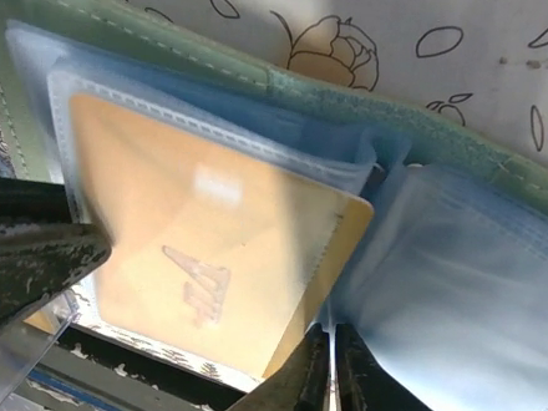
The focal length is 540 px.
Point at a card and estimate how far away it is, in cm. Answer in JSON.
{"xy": [236, 236], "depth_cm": 10.7}
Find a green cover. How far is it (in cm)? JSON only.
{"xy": [107, 18], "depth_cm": 10.1}
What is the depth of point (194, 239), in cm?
11.0
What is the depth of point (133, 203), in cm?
10.6
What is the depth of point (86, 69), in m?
0.09
